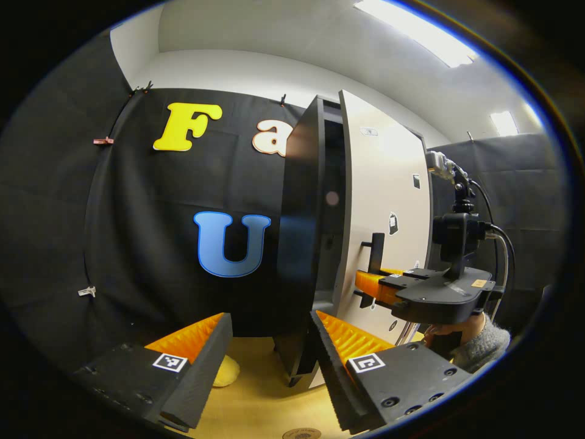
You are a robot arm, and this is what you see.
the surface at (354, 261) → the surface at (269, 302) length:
25.6 inches
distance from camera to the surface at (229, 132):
31.0 inches
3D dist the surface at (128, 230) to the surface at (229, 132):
26.3 inches
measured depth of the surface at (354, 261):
12.0 inches
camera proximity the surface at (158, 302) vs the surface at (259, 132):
The surface at (158, 302)
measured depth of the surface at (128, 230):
22.8 inches
